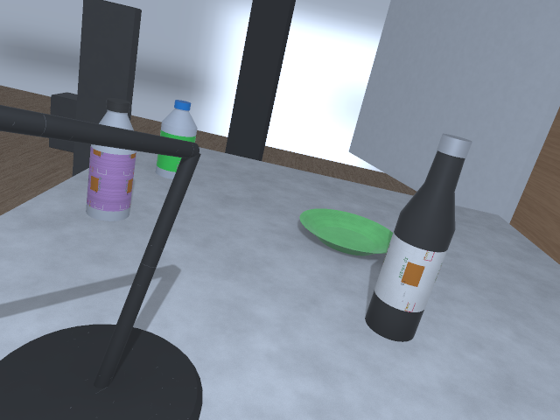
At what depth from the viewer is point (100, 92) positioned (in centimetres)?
189.3

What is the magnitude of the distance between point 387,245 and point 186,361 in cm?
45.4

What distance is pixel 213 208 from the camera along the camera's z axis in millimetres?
755

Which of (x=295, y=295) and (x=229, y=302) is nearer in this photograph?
(x=229, y=302)

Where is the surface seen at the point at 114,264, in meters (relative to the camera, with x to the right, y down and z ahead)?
(-0.195, 0.064, 0.520)

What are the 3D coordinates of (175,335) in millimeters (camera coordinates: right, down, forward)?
(-101, 121, 425)

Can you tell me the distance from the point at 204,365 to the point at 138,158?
24.72 inches

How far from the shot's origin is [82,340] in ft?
1.20

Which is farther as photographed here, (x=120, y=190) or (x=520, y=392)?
(x=120, y=190)

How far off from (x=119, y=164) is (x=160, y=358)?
319 mm

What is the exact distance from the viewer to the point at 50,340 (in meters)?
0.36

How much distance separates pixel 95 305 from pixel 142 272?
0.16 m

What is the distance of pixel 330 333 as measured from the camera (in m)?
0.48

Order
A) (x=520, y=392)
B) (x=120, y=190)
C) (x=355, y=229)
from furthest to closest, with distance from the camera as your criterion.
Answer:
(x=355, y=229) → (x=120, y=190) → (x=520, y=392)

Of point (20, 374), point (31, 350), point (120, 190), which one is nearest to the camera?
point (20, 374)

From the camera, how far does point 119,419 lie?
0.994ft

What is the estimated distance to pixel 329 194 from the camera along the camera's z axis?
0.99m

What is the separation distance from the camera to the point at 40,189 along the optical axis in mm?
2635

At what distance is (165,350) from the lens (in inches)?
14.83

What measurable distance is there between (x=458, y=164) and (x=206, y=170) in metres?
0.61

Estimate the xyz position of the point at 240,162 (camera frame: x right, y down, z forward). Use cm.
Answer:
(-9.7, -11.7, 108.1)

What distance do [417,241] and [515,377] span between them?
19.2 cm
